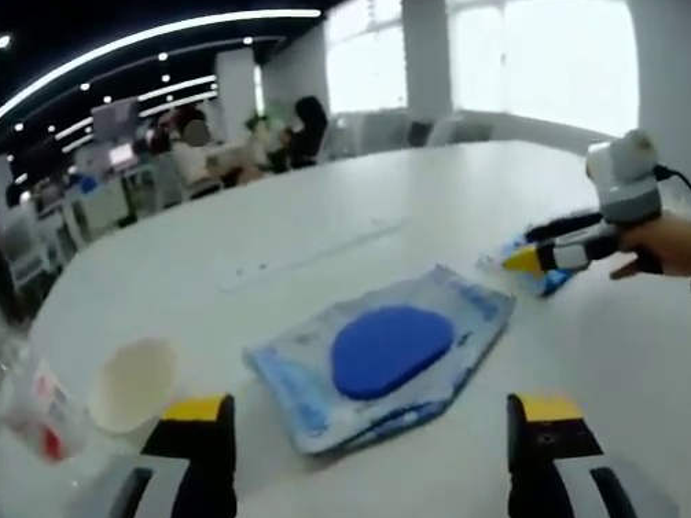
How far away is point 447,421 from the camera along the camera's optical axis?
164 mm

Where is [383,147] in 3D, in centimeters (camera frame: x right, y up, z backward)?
(31.2, 94.4, -233.1)

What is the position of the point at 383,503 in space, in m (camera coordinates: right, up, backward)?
(0.019, -0.138, -0.121)

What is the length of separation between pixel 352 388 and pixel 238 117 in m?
5.591

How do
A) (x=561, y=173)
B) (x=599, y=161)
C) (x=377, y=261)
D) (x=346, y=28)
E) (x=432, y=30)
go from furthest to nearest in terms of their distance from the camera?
(x=346, y=28), (x=432, y=30), (x=561, y=173), (x=377, y=261), (x=599, y=161)

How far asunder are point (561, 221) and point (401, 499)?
30.4 centimetres

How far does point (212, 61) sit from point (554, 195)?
623.1 centimetres

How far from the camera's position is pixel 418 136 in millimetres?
2356

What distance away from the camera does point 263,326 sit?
0.274 metres

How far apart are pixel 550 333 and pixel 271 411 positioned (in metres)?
0.247

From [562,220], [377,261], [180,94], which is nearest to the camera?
[562,220]

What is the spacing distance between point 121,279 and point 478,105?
280.1 centimetres

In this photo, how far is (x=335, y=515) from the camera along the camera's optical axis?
11.6 centimetres

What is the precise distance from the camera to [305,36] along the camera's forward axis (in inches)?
154.80

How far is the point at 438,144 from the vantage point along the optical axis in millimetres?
1276

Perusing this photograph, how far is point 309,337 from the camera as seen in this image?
23.6cm

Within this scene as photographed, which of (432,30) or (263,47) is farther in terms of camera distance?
(263,47)

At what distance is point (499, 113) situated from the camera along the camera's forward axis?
2036mm

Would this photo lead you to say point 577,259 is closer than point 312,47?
Yes

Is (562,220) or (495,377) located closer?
(495,377)

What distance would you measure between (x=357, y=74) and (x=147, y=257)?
3.832m

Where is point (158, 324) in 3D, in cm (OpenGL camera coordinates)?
(-22.3, -7.4, -28.8)

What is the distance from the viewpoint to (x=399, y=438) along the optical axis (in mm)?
159
